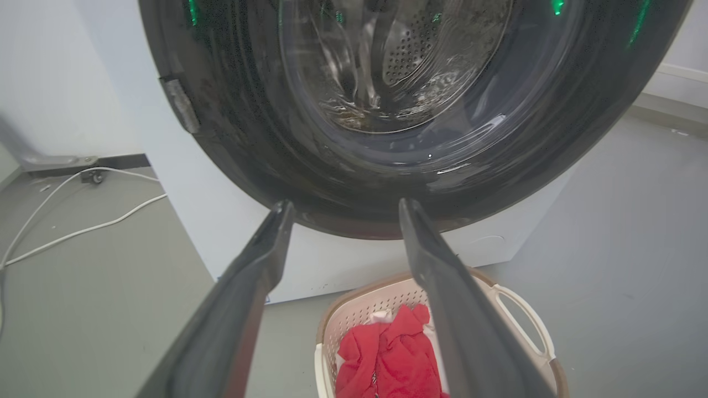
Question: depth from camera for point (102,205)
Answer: 81.5 cm

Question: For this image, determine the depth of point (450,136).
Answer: 38.1 cm

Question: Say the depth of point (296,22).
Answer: 24.8 cm

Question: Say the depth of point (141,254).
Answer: 67.7 cm

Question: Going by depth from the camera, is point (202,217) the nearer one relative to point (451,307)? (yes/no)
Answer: No

